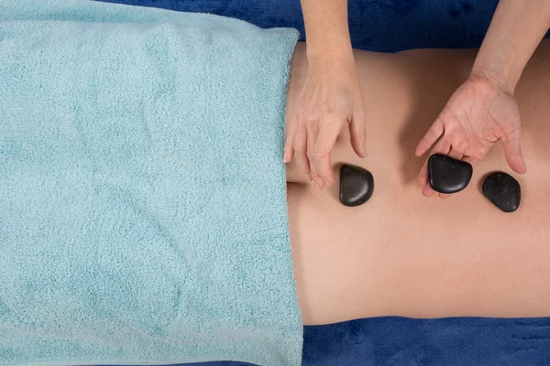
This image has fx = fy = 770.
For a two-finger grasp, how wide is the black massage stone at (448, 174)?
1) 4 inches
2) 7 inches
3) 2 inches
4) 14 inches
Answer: 3
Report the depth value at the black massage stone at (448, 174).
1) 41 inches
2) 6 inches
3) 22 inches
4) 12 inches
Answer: 1
